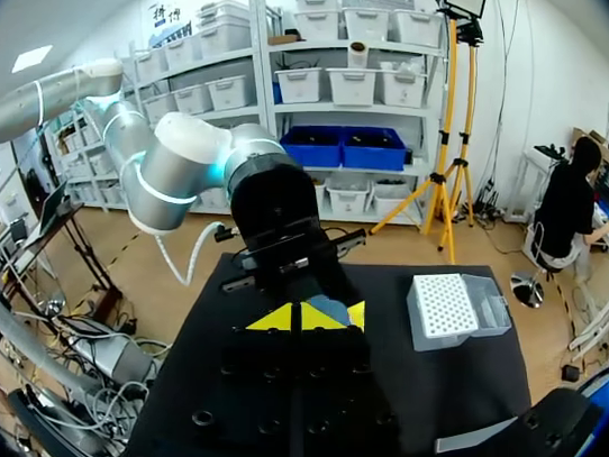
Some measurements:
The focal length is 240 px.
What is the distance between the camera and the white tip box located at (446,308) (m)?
0.3 m
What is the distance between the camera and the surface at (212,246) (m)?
1.8 m
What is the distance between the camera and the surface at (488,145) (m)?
1.6 m
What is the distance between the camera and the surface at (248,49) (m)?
1.2 m
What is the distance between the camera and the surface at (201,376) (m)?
0.3 m
